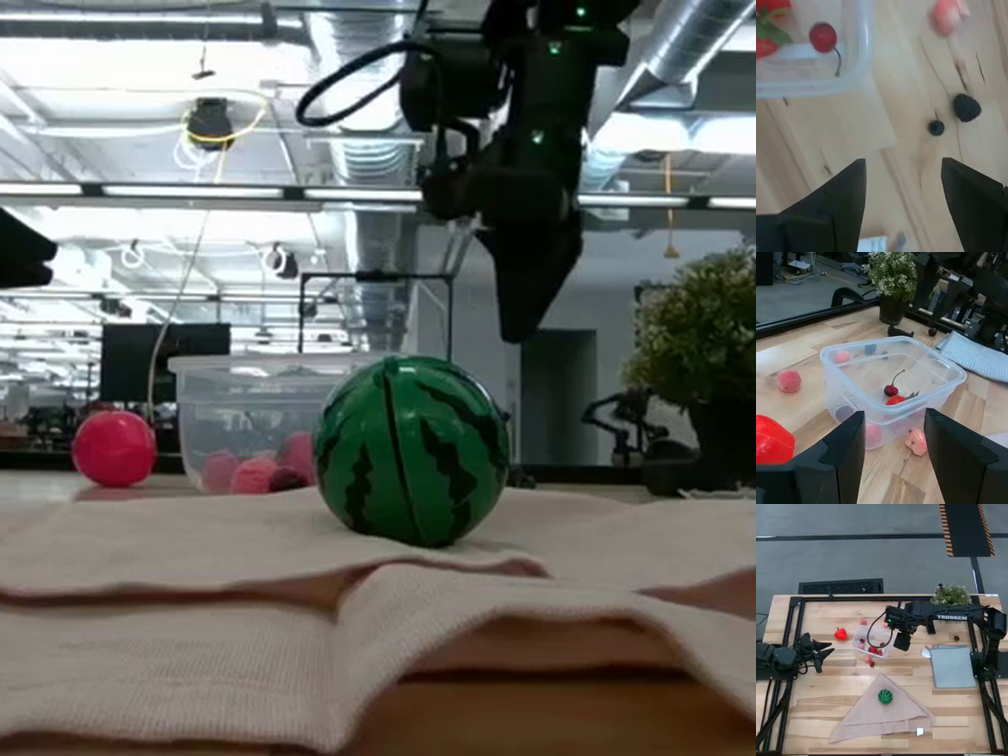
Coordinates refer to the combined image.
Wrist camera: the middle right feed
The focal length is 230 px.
Q: Please say distance from gripper finger tip until the pink berry at pixel (789, 381). (in centimetres)
A: 22.9 cm
